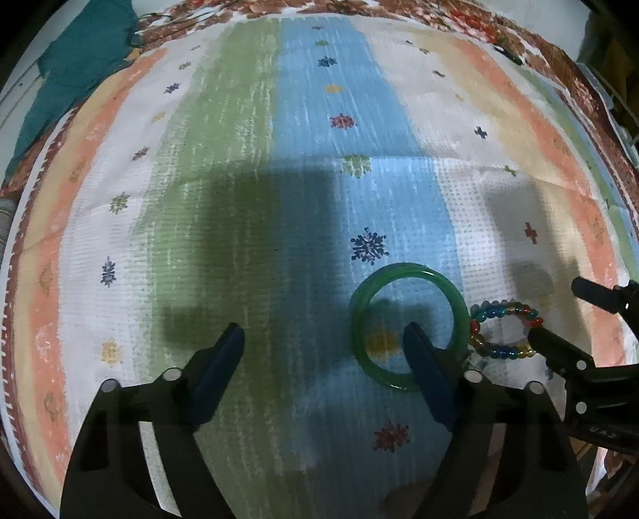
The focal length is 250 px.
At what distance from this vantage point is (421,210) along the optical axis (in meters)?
0.15

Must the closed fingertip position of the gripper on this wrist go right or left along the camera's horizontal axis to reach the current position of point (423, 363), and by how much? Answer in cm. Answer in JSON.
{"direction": "right", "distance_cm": 3.9}

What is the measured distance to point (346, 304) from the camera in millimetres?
135

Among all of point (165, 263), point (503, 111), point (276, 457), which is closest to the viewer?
point (276, 457)

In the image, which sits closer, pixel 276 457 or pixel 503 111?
pixel 276 457

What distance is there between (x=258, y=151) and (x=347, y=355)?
152 millimetres

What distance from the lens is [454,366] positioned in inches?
2.94

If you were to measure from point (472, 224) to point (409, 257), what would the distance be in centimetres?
5.8

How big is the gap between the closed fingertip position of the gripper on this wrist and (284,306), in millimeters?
24

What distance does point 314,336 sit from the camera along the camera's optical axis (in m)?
0.13

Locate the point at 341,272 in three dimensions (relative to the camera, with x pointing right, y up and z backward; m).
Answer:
(0.010, -0.005, -0.140)

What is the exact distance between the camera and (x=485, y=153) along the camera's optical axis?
17.2cm

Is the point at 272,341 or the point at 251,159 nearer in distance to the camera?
the point at 272,341

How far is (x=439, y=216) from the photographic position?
0.493 ft

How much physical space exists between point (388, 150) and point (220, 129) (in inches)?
5.48

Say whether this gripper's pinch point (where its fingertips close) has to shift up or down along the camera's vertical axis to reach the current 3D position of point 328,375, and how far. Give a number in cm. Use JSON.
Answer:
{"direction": "down", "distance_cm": 2.5}

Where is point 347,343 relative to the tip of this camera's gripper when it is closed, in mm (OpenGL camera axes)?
(13, -9, 2)

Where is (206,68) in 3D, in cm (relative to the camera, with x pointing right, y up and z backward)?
(-14.7, 24.5, -20.8)

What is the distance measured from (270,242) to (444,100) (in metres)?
0.23

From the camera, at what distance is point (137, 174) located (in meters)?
0.16

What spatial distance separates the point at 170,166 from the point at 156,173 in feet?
0.04

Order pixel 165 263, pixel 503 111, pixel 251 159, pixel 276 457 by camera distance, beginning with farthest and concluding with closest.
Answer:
pixel 503 111
pixel 251 159
pixel 165 263
pixel 276 457

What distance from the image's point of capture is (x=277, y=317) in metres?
0.13

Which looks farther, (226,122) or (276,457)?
(226,122)

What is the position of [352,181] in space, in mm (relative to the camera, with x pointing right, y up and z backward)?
(19, 55, -157)

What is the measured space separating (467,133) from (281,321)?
0.744ft

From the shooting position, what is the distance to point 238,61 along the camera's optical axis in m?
0.21
